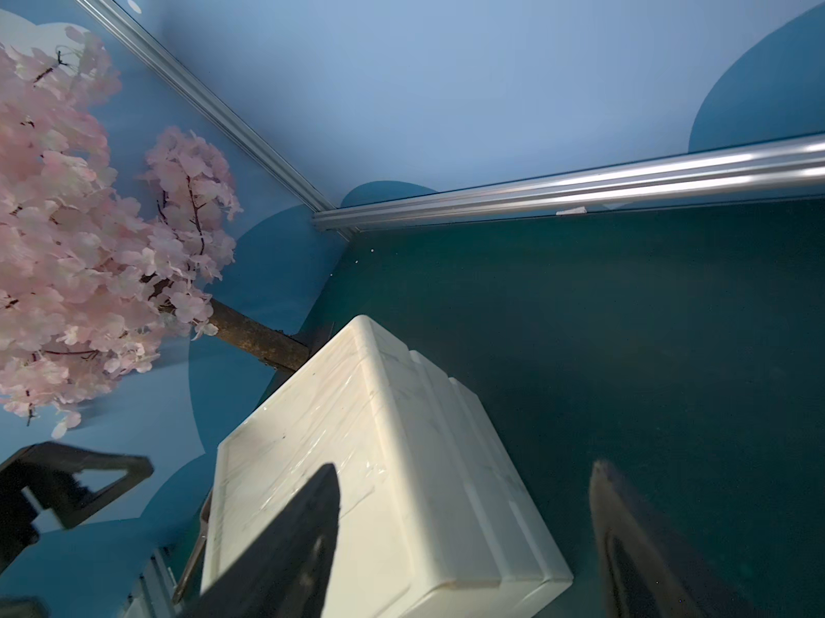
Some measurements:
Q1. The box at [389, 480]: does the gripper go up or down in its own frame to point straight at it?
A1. It's down.

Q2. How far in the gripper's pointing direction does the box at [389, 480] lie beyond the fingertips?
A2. I'd say 8.3 centimetres.

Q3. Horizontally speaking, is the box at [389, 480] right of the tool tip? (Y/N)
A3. N

